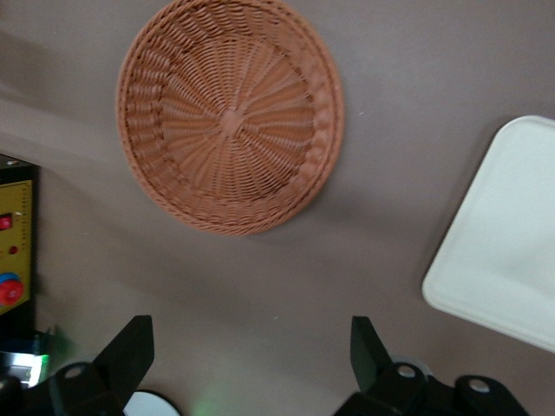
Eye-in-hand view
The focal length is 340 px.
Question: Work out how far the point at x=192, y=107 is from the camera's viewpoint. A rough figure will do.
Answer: Approx. 460 mm.

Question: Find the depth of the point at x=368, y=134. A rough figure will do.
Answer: Approx. 435 mm.

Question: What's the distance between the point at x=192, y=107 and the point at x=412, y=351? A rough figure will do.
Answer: Approx. 474 mm.

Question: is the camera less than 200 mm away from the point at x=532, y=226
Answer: No.

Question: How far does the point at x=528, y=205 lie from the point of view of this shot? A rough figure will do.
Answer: Approx. 413 mm.

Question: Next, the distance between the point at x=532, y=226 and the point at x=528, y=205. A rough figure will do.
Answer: Approx. 28 mm.

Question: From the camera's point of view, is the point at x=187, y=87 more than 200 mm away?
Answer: Yes.

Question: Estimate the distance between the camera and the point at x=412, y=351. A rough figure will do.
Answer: Approx. 497 mm.

